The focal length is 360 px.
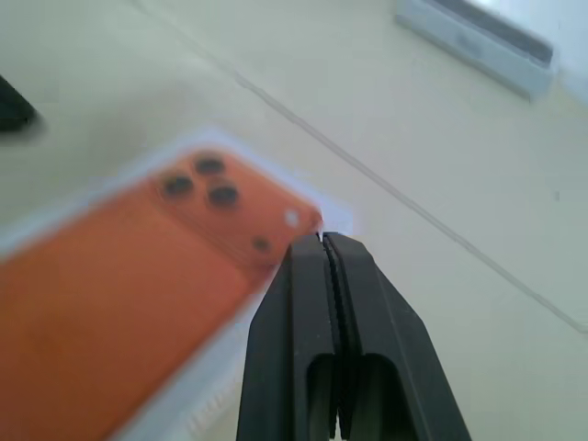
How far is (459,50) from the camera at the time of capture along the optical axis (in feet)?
1.33

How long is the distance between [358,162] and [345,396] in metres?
0.22

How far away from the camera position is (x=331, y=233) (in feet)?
0.29

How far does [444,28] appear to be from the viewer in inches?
15.91

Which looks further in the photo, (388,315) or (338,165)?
(338,165)

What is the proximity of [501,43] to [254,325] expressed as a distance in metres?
0.46

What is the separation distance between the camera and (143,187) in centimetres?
19.0

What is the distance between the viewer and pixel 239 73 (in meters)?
0.30

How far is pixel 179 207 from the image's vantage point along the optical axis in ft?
0.61

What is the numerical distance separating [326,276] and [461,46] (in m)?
0.43

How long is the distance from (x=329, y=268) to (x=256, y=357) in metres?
0.03

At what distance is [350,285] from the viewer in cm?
6.9

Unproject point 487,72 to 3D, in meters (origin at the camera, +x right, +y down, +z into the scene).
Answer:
(0.224, -0.167, 0.405)

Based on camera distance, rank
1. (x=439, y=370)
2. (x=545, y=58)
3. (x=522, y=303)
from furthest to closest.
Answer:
(x=545, y=58)
(x=522, y=303)
(x=439, y=370)

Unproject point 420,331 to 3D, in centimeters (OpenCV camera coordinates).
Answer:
(2.4, 2.0, 6.5)

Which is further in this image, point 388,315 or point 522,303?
point 522,303

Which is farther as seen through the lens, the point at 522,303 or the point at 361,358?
the point at 522,303

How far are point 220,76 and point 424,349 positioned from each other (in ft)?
0.90

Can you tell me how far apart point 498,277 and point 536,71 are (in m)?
0.29

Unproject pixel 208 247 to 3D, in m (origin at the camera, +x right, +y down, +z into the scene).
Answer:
(-0.039, 0.013, 0.175)

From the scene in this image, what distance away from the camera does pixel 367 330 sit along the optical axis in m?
0.06

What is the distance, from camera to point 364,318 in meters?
0.06

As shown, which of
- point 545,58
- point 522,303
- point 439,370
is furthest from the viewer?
point 545,58
